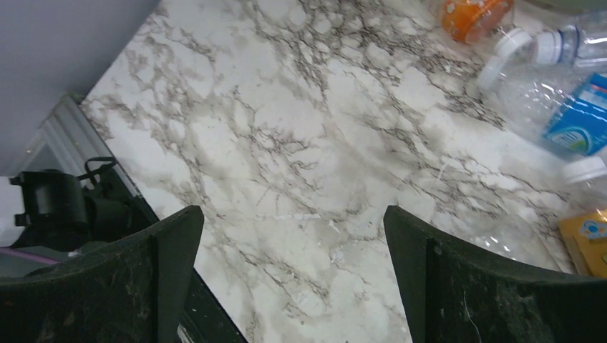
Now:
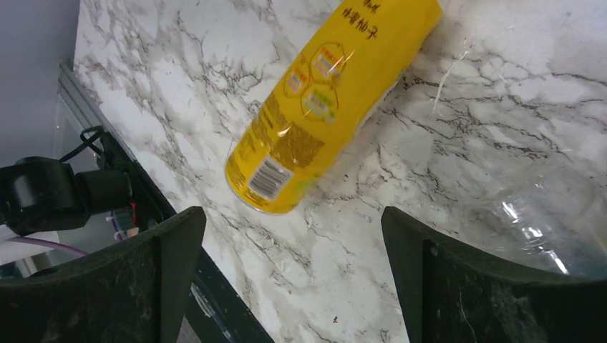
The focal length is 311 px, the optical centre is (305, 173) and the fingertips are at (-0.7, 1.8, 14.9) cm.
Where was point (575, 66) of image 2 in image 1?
[512, 171]
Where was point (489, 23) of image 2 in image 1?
[468, 142]
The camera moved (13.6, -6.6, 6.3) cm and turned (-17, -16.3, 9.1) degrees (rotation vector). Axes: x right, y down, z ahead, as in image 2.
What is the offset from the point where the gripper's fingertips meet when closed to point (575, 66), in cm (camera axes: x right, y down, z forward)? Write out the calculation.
In image 1: (512, 171)
Lens distortion: small
With the camera's turn undone = (512, 171) rotated by (17, 16.3, -9.1) degrees = (688, 4)
Shift in x = 688 - 575 = 113 px
Pixels from centre = 688 - 305 = 383 px
Depth = (focal length * move right - pixels from centre * move ahead) / shift = (311 * 13.6 - 383 * 6.3) / 113 = (4229.6 - 2412.9) / 113 = 1816.7 / 113 = 16.1 cm
Right of the camera: about 14.2 cm
Down from the camera: about -5.7 cm
Offset = (right, down, depth) - fingertips = (14.2, -5.7, 16.1) - (-0.7, 1.8, 14.9) = (14.9, -7.5, 1.2) cm
Between the fingers? no
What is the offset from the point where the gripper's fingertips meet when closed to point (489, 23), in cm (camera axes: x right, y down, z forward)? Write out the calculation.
In image 1: (468, 142)
Lens distortion: small
With the camera's turn undone = (468, 142) rotated by (17, 16.3, -9.1) degrees = (614, -23)
Shift in x = 614 - 489 = 125 px
Pixels from centre = 614 - 305 = 309 px
Depth = (focal length * move right - pixels from centre * move ahead) / shift = (311 * 13.6 - 309 * 6.3) / 125 = (4229.6 - 1946.7) / 125 = 2282.9 / 125 = 18.3 cm
Right of the camera: about 11.0 cm
Down from the camera: about -8.9 cm
Offset = (right, down, depth) - fingertips = (11.0, -8.9, 18.3) - (-0.7, 1.8, 14.9) = (11.7, -10.7, 3.4) cm
Between the fingers? no
